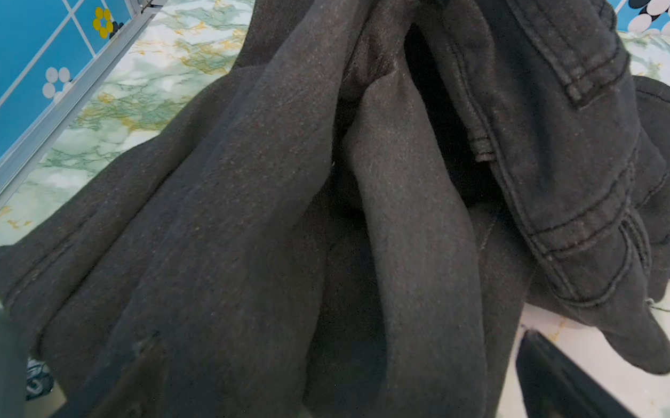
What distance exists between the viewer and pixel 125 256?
0.423ft

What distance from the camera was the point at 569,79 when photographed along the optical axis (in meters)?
0.120

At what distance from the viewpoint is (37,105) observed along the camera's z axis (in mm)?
313

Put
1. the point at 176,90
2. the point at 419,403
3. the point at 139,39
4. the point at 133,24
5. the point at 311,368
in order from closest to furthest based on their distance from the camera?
the point at 419,403
the point at 311,368
the point at 176,90
the point at 139,39
the point at 133,24

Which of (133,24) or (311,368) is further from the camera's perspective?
(133,24)

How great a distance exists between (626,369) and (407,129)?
0.174 m

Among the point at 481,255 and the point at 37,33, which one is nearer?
the point at 481,255

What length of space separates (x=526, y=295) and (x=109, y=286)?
0.510ft

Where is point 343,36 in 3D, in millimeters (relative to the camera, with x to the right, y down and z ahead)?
(3, -54, 112)

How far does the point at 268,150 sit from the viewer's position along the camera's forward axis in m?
0.111

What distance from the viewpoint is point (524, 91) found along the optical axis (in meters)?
0.133

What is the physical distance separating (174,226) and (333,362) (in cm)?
7.6

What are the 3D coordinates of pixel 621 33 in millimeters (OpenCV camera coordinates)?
(322, -184, 374)

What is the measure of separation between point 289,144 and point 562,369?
86 millimetres

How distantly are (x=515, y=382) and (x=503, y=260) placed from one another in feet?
0.257

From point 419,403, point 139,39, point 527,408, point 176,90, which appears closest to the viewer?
point 527,408

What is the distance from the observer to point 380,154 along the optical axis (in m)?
0.133

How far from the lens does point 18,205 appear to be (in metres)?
0.228

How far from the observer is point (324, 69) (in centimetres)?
11.2

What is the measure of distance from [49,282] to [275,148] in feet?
0.301

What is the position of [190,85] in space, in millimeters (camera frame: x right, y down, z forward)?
(-123, -100, 293)

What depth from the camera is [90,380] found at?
0.082m
